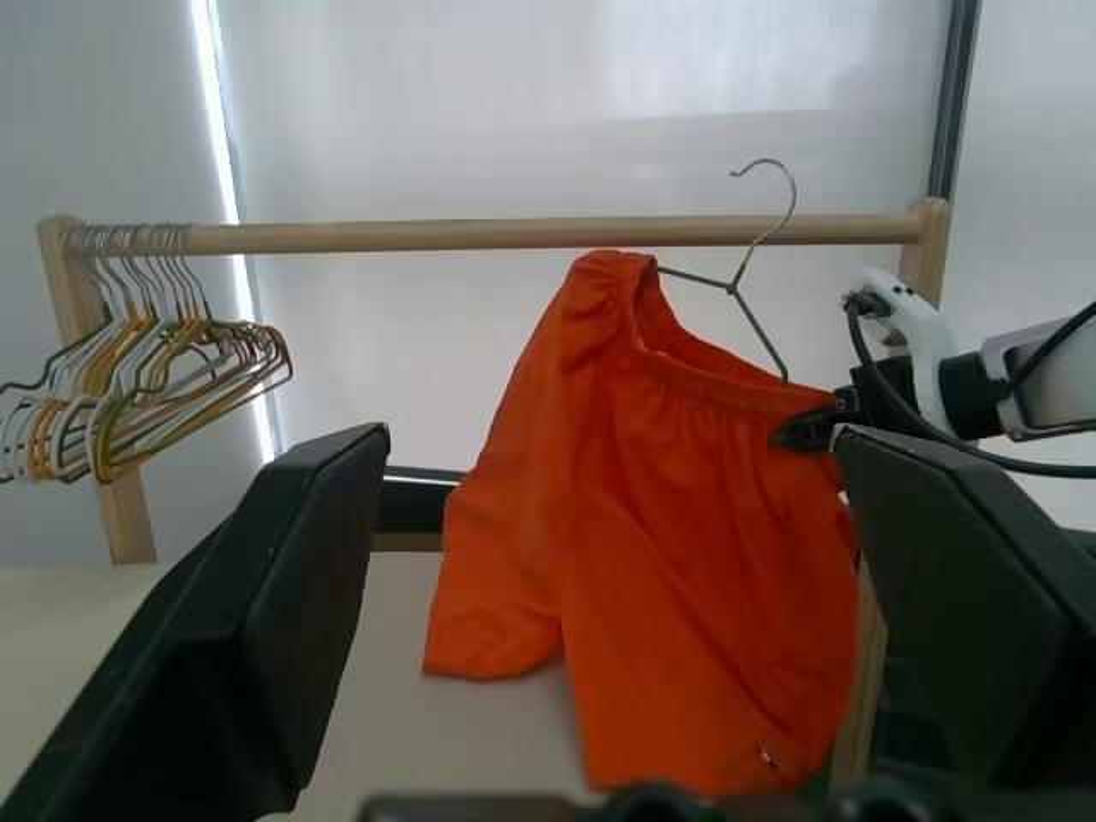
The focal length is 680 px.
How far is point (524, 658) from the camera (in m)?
0.513
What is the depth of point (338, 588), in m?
0.082
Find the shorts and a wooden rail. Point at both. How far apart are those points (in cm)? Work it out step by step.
Shorts: pixel (651, 514), depth: about 54.1 cm
Wooden rail: pixel (516, 232), depth: about 68.0 cm
Offset in the image plane: about 28.5 cm
Depth offset = 68.0 - 54.1 = 13.9 cm
Distance = sqrt(offset in the image plane^2 + depth offset^2) = sqrt(28.5^2 + 13.9^2) = 31.7 cm
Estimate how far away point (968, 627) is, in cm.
7.2
